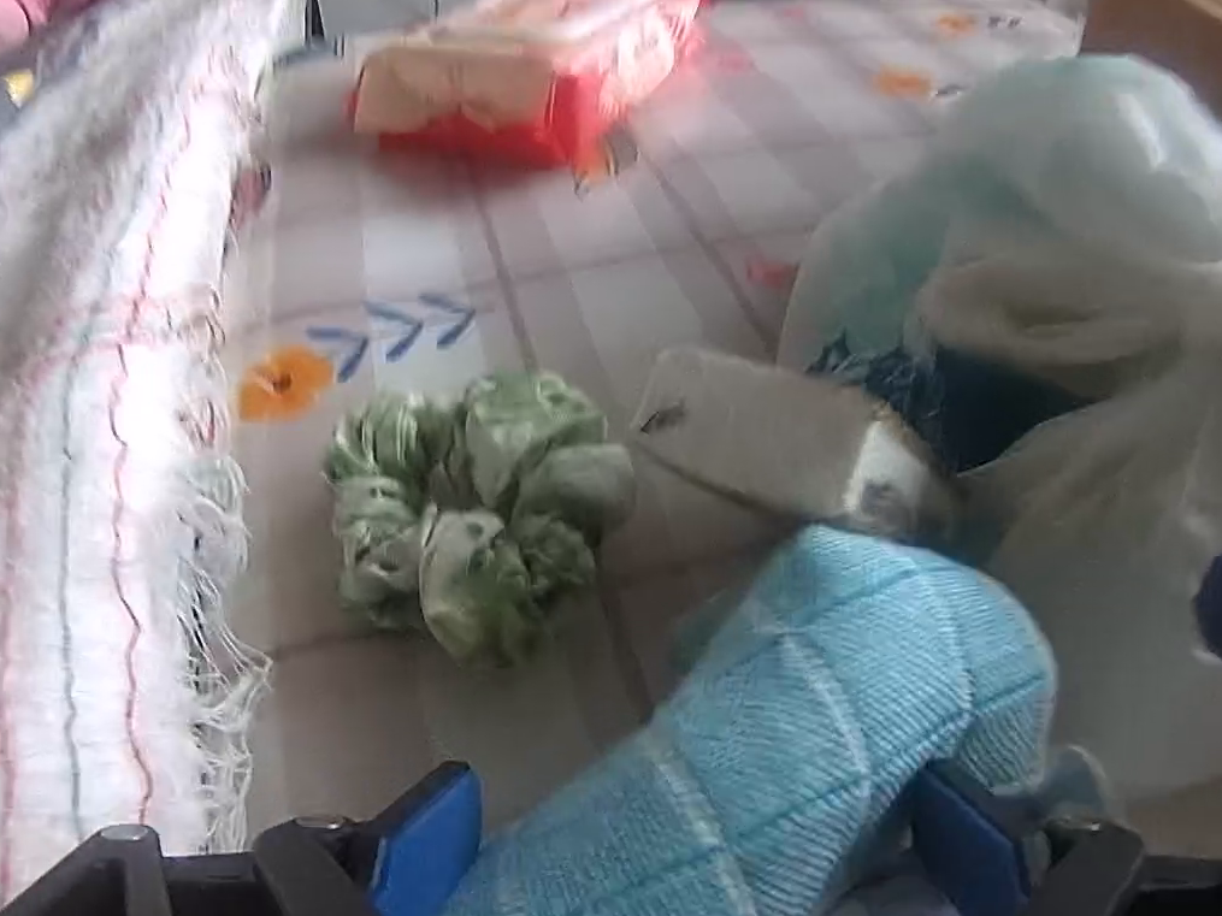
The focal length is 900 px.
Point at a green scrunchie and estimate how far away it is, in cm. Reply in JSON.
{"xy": [477, 510], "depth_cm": 21.2}
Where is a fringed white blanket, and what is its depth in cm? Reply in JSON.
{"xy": [75, 690], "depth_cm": 13.6}
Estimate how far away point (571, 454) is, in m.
0.218
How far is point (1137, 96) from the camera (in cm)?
20.4
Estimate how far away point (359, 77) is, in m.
0.353
